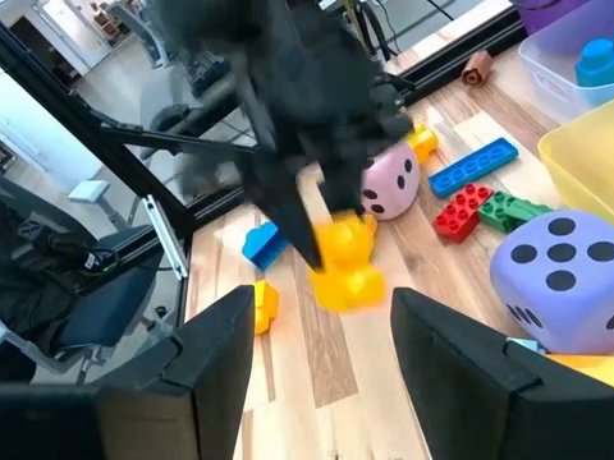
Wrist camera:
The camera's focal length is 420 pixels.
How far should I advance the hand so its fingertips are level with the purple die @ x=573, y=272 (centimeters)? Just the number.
15.1

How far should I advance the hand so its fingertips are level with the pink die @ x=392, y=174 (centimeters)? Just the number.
36.4

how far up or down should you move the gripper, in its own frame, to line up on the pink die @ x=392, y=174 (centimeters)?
down 4.7

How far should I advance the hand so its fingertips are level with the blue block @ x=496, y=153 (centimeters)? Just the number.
37.2

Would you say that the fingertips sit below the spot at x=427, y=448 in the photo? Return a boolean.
False

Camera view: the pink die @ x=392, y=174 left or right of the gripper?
right

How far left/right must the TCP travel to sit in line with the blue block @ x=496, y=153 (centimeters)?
right 22.5

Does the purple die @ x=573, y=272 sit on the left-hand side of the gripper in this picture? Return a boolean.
False

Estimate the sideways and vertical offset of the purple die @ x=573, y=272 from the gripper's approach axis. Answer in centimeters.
right 17.9 / down 6.5

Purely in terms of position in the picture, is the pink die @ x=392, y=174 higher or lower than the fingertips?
Higher

